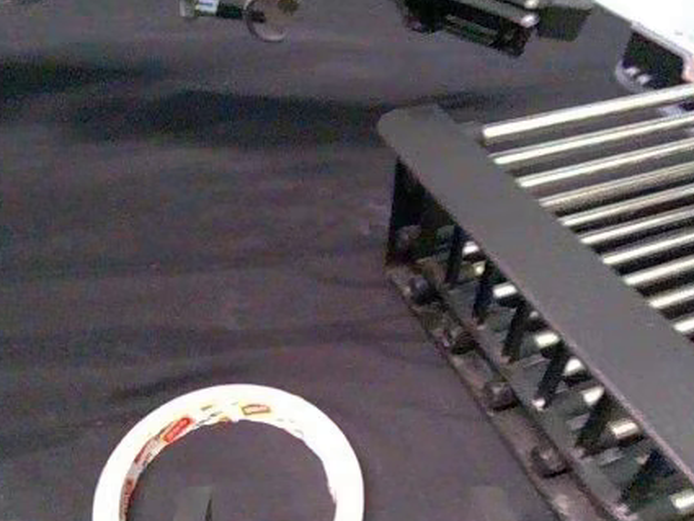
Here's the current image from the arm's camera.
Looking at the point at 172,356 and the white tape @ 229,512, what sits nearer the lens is the white tape @ 229,512.
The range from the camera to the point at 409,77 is 49.2 centimetres.
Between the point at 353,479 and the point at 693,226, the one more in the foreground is the point at 353,479.
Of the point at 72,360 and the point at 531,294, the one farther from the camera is the point at 72,360.
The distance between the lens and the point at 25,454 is 23.0 centimetres.
